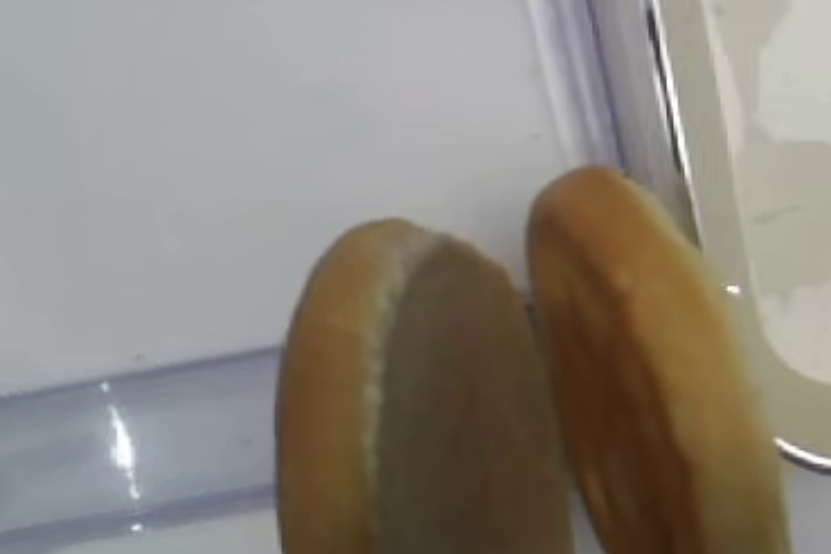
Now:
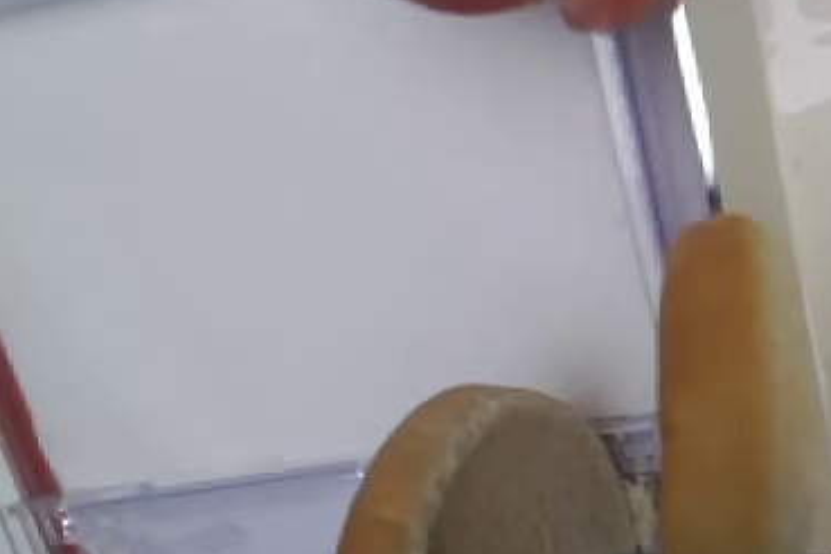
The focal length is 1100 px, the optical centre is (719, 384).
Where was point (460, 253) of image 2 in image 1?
[356, 110]
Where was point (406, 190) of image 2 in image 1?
[294, 39]
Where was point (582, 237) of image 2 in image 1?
[492, 90]
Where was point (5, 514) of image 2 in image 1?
out of view
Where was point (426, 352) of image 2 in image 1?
[318, 224]
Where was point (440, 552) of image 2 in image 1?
[394, 369]
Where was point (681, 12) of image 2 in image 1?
out of view
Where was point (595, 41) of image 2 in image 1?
out of view
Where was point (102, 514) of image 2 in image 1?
out of view
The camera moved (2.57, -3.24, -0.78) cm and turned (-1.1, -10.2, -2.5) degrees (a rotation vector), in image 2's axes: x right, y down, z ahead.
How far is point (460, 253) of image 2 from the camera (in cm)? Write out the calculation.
Same point in image 1: (356, 110)
Lens distortion: small
Corrected for the turn = (356, 110) rotated by (1.1, 10.2, 2.5) degrees = (574, 88)
Parallax in y = 88 − 253 = -165 px
Pixels from centre = 88 − 384 = -296 px
Depth = (focal length × move down − pixels from centre × move ahead) ÷ parallax = (1100 × (-3.24) − (-296) × (-0.78)) ÷ (-165) = (-3564 − 230.88) ÷ (-165) = -3794.88 ÷ (-165) = 23.0 cm
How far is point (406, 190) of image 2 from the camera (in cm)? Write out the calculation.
Same point in image 1: (294, 39)
Lens distortion: small
Corrected for the turn = (294, 39) rotated by (1.1, 10.2, 2.5) degrees = (520, 20)
Parallax in y = 20 − 190 = -170 px
Pixels from centre = 20 − 384 = -364 px
Depth = (focal length × move down − pixels from centre × move ahead) ÷ parallax = (1100 × (-3.24) − (-364) × (-0.78)) ÷ (-170) = (-3564 − 283.92) ÷ (-170) = -3847.92 ÷ (-170) = 22.6 cm
